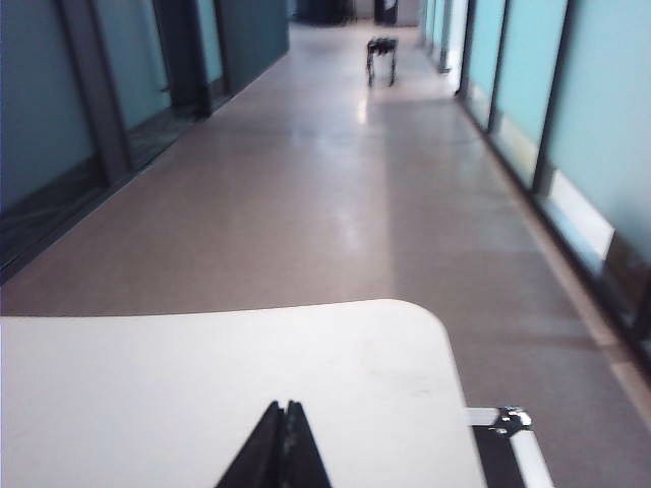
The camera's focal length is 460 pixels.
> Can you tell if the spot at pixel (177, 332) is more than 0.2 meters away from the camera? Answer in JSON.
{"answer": true}
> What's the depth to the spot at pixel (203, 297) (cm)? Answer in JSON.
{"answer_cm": 186.5}
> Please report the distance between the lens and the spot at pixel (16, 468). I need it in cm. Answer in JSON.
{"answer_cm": 29.0}
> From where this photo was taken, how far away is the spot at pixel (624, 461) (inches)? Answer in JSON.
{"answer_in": 46.3}
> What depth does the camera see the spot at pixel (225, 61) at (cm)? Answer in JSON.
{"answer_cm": 502.3}
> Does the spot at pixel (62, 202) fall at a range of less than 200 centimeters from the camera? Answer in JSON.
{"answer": false}
